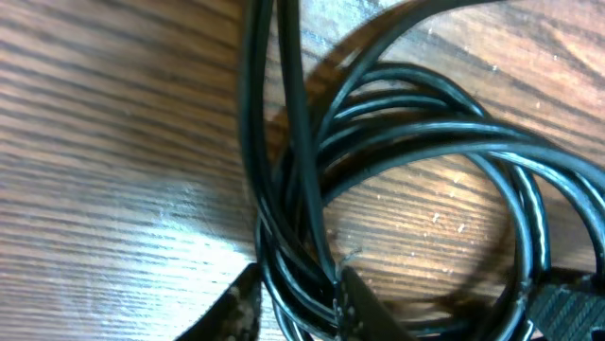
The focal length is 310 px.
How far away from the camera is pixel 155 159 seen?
0.083m

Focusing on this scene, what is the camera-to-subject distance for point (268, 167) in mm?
86

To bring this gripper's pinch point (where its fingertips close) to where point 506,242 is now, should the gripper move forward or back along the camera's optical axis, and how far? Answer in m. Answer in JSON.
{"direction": "forward", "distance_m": 0.024}

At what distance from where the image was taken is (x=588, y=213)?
0.102 meters

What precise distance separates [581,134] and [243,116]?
0.368 feet

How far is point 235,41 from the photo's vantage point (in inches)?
2.94

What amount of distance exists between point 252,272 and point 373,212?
0.043 metres

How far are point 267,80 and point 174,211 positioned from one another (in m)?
0.047

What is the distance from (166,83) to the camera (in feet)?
0.250

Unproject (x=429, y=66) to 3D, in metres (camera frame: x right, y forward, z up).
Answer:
(0.035, 0.085, 0.029)

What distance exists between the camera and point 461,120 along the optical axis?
3.43 inches

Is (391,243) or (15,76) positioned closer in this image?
(15,76)

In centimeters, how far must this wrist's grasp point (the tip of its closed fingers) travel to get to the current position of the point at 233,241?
2.4

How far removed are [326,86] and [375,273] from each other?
72 mm

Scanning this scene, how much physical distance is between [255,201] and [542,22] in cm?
9.6

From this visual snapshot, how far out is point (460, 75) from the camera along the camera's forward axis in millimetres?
87

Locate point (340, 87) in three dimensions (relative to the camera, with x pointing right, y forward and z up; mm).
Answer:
(10, 81, 22)

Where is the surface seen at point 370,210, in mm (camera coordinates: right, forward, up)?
(22, 102, -13)

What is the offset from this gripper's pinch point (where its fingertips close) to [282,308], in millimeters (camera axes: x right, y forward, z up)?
(-6, 8, -12)

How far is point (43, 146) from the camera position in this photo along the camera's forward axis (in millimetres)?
77

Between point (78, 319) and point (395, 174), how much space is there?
0.115 meters

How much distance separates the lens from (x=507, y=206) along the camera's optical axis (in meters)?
0.111

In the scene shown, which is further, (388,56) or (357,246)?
(357,246)

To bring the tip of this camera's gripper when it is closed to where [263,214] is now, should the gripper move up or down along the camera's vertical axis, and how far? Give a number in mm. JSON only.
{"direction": "up", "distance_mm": 21}
